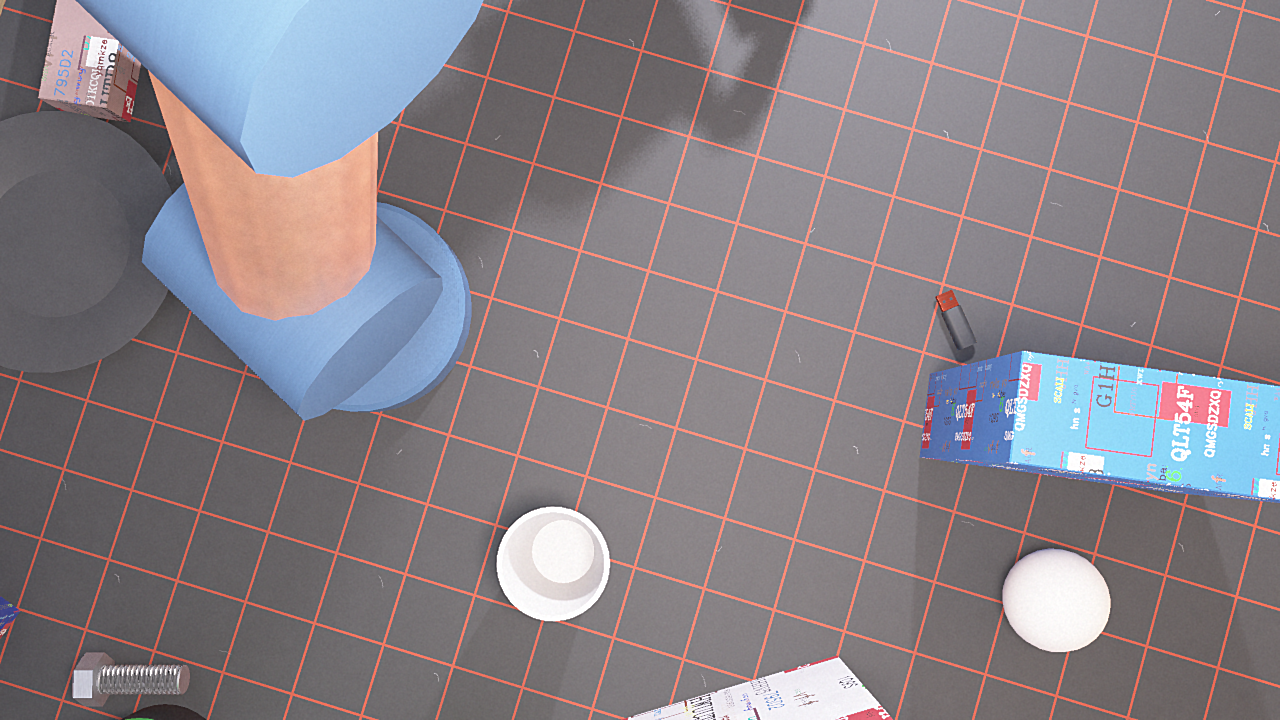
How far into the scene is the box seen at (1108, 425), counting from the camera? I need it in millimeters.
591 millimeters
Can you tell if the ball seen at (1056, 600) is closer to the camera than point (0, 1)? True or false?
True
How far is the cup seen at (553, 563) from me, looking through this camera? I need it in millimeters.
782 millimeters
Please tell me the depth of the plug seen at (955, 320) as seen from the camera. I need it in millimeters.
785 millimeters
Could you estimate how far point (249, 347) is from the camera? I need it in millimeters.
596 millimeters
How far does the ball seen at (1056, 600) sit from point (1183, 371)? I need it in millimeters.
199 millimeters
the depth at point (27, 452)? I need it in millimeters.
795 millimeters
